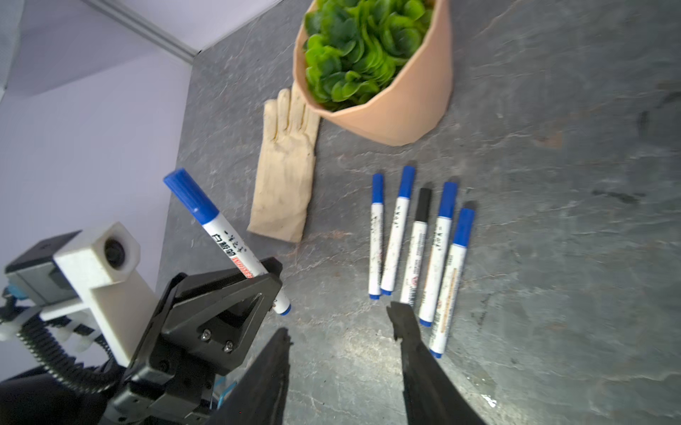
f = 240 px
camera range to pixel (505, 300)	0.213 m
pixel (353, 323) depth	0.292 m
farther from camera (pixel (198, 83) vs pixel (462, 303))	pixel (198, 83)
dist pixel (462, 303) to pixel (445, 349)	0.047 m
pixel (342, 289) z-depth	0.307 m
pixel (302, 261) vs pixel (445, 349) farther	pixel (302, 261)
